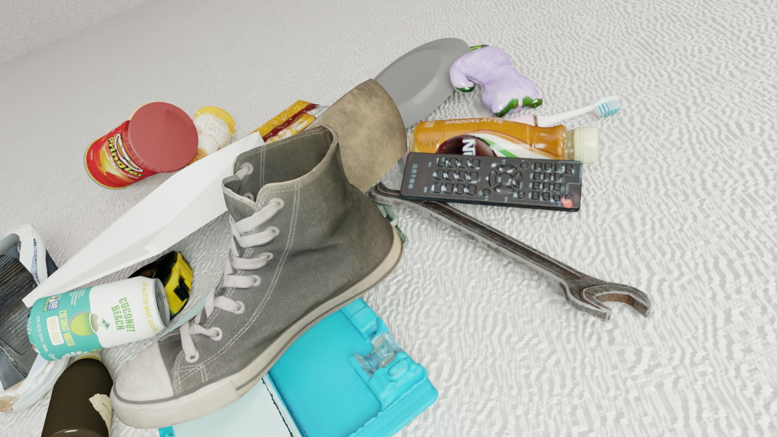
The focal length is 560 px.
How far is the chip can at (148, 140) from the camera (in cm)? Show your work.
Edge pixels: (84, 161), (195, 127)
Real span across the line of sight ≈ 15.6 cm
Apparent span = √((195 - 84)² + (161 - 127)²) = 116 px
Depth = focal length × real span / apparent span = 560 × 15.6 / 116 = 75.3 cm
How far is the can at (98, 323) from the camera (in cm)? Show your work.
Edge pixels: (27, 333), (167, 301)
Real span across the line of sight ≈ 12.4 cm
Apparent span = √((167 - 27)² + (333 - 301)²) = 144 px
Depth = focal length × real span / apparent span = 560 × 12.4 / 144 = 48.2 cm
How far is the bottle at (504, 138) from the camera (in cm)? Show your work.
Edge pixels: (411, 131), (600, 144)
Real span across the line of sight ≈ 17.4 cm
Apparent span = √((600 - 411)² + (144 - 131)²) = 189 px
Depth = focal length × real span / apparent span = 560 × 17.4 / 189 = 51.6 cm
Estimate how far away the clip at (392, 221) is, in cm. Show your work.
Edge pixels: (371, 198), (406, 246)
Real span across the line of sight ≈ 5.5 cm
Apparent span = √((406 - 371)² + (246 - 198)²) = 59 px
Depth = focal length × real span / apparent span = 560 × 5.5 / 59 = 52.2 cm
